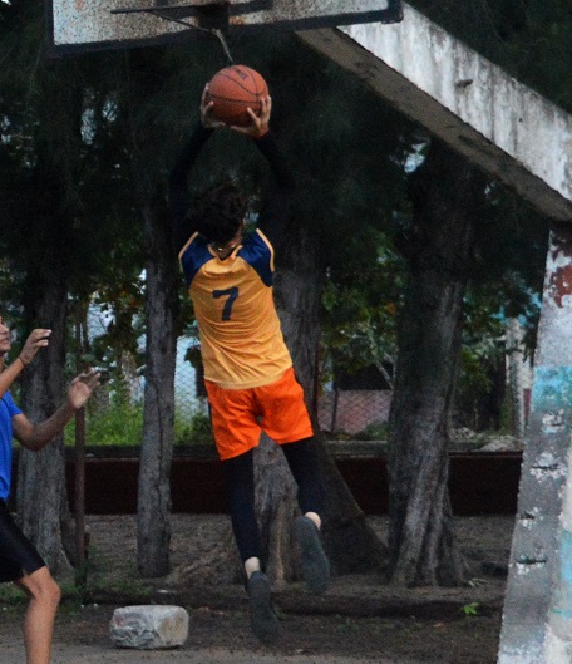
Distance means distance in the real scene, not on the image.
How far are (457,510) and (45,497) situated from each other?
5656 mm

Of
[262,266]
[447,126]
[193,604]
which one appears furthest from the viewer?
[193,604]

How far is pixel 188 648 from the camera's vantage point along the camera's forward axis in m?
11.1

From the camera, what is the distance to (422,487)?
1399 cm

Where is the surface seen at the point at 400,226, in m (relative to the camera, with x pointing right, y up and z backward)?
(0.87, 0.80, -13.82)

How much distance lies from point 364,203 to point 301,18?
443cm

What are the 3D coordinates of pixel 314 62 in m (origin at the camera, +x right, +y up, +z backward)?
(0.19, 1.86, -12.54)

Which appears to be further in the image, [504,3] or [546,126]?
[504,3]

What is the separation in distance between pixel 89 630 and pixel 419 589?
9.86ft

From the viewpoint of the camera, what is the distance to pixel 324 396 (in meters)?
30.8

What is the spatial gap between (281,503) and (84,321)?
7305 mm

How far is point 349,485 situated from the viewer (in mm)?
18985

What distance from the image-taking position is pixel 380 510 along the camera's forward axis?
752 inches

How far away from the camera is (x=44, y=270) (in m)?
14.7

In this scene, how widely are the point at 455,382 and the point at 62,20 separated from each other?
20.8 feet

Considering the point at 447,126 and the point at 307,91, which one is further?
the point at 307,91

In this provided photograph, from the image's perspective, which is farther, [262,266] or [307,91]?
[307,91]

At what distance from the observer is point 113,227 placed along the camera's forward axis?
1478 centimetres

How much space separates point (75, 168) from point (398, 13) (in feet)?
20.1

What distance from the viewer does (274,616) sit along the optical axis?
7.72 m

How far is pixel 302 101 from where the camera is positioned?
12616 mm

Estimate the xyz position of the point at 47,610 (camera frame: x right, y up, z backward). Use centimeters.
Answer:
(-104, -121, -794)

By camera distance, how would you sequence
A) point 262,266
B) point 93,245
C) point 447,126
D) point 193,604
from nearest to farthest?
point 262,266, point 447,126, point 193,604, point 93,245
